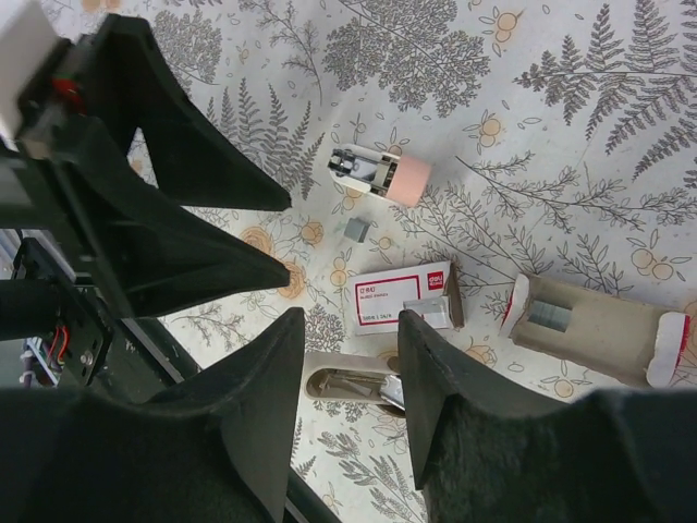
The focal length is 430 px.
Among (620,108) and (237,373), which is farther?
(620,108)

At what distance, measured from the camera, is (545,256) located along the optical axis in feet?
0.753

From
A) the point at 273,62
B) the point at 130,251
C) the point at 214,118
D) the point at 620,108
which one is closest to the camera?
the point at 130,251

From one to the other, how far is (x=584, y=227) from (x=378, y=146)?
0.437ft

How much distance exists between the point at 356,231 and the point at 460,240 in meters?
0.069

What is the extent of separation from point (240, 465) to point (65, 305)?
0.480 metres

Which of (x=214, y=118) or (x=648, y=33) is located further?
(x=214, y=118)

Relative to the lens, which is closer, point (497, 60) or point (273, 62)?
point (497, 60)

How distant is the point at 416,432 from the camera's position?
0.345 feet

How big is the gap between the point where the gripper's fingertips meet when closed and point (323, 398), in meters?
0.096

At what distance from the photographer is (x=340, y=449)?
292 mm

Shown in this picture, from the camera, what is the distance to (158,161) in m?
0.232

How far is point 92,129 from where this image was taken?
0.146 m

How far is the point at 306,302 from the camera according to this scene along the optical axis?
1.008 feet

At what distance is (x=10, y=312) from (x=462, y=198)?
1.437ft

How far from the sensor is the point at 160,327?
0.392 metres

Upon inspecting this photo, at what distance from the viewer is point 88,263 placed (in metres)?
0.177

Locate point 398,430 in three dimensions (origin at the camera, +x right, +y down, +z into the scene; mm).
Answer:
(29, 105, 272)

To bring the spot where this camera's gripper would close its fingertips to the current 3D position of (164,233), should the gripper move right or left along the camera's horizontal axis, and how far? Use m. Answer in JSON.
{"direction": "left", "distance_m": 0.078}

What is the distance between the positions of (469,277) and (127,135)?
0.196 metres

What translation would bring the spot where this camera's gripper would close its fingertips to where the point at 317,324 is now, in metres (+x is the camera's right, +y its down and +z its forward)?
(-0.024, 0.022, 0.153)

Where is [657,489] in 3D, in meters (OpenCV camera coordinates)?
(0.021, 0.016, 0.029)

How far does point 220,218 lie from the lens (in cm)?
35.1

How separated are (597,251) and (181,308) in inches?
8.49

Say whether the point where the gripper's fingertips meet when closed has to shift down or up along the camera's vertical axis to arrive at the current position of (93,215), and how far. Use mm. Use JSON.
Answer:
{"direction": "up", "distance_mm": 38}

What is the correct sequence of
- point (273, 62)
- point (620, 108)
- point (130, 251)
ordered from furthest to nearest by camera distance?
point (273, 62)
point (620, 108)
point (130, 251)

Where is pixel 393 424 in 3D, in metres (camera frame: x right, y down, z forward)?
(0.026, 0.101, 0.273)
